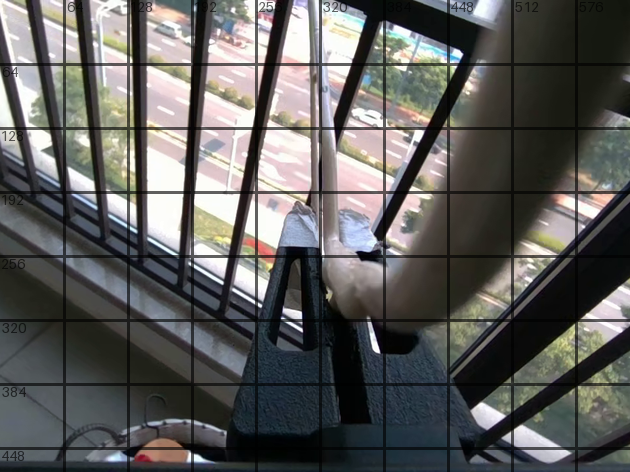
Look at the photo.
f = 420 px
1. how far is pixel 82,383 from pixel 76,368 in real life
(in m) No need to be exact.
0.05m.
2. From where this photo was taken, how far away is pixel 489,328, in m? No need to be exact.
0.83m.
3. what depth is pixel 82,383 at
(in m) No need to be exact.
1.16m.
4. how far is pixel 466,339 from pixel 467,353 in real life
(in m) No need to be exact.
0.03m.
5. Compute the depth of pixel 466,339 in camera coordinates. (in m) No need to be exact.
0.87m.
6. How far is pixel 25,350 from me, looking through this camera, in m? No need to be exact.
1.18m.
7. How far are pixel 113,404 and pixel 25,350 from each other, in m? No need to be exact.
0.32m.
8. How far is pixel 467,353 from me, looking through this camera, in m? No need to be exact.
0.88m.
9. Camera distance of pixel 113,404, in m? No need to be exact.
1.14m.
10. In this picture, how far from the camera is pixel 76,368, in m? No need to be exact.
1.18m.
